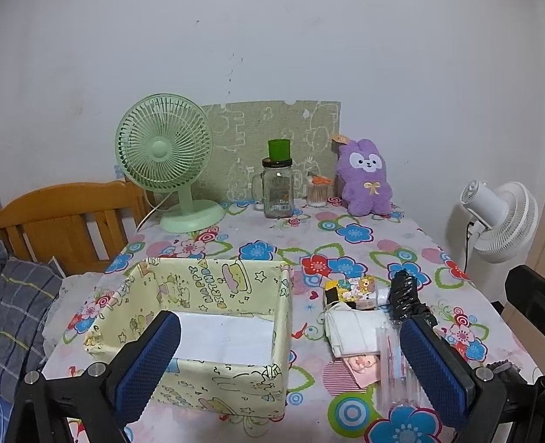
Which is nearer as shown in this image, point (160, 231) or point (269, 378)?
point (269, 378)

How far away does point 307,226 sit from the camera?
60.1cm

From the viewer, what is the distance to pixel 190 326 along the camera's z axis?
1.081ft

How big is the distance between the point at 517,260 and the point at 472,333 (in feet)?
3.684

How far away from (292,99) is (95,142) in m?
0.607

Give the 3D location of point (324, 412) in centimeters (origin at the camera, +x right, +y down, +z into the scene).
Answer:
(5.1, 19.4, 21.9)

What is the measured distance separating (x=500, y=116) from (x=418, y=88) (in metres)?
0.390

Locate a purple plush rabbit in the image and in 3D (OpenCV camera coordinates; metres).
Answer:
[365, 179], at (0.229, -0.106, 0.634)

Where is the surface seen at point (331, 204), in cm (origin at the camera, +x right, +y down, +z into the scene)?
(15.9, -4.6, 71.6)

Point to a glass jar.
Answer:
(280, 190)

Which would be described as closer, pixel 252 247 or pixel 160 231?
pixel 252 247

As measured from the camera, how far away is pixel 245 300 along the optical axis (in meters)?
0.327

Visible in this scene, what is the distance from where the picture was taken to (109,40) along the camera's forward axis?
21.57 inches

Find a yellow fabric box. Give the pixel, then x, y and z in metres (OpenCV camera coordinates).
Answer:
(221, 307), at (-0.068, 0.113, 0.335)

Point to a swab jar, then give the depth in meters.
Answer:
(317, 190), 0.687 meters

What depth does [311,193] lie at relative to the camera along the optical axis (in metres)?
0.702

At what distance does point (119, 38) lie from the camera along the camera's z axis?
551 millimetres

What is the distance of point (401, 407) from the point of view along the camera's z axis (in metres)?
0.207

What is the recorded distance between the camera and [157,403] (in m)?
0.227

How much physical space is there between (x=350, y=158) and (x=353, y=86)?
0.695 ft

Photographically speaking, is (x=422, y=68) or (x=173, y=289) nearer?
(x=173, y=289)

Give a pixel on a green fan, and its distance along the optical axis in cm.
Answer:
[164,159], 49.5 cm
